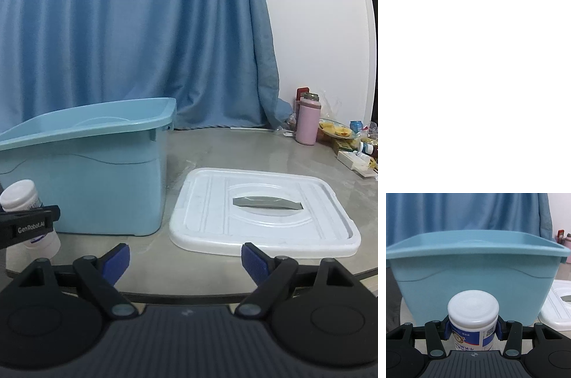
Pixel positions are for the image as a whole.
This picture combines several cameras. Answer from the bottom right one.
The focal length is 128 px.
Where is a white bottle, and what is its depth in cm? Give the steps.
Position in the image: (473, 312)
Edges: (449, 320), (497, 320)
Span in the image = 497 - 449 = 48 px
Physical span ≈ 3.8 cm
Distance = focal length · physical span / span in the image = 128 · 3.8 / 48 = 10.1 cm
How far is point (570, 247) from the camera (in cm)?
60.4
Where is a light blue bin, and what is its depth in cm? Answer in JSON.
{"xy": [476, 276], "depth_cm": 17.2}
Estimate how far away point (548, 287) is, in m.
0.197
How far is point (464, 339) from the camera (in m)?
0.103
